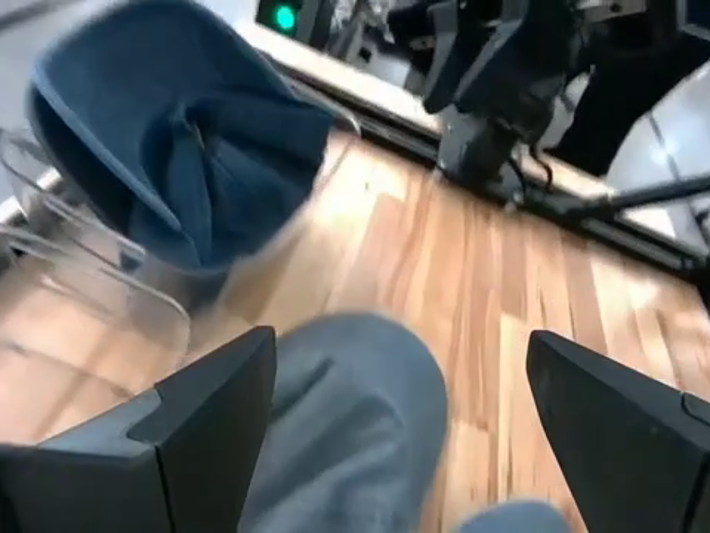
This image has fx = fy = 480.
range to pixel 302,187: 16.1 in
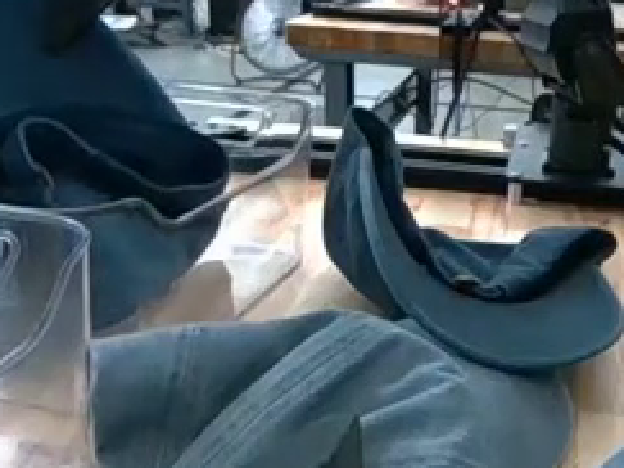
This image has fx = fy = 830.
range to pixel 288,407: 14.0 in
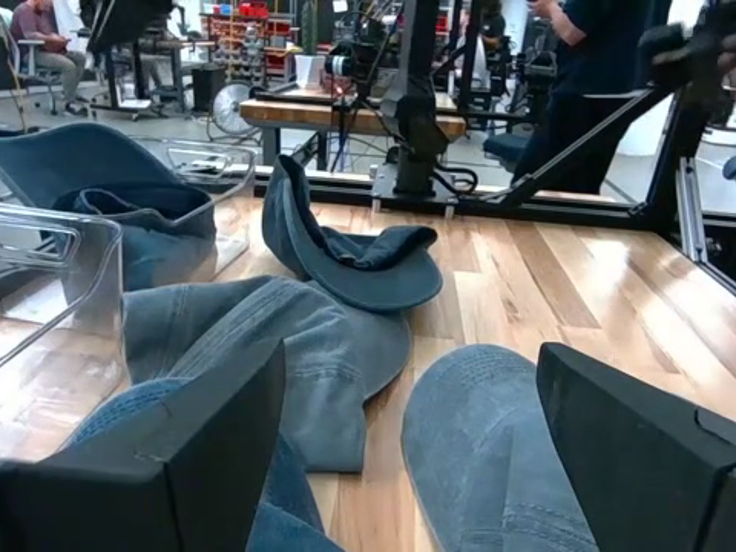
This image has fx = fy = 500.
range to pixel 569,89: 91.2 in
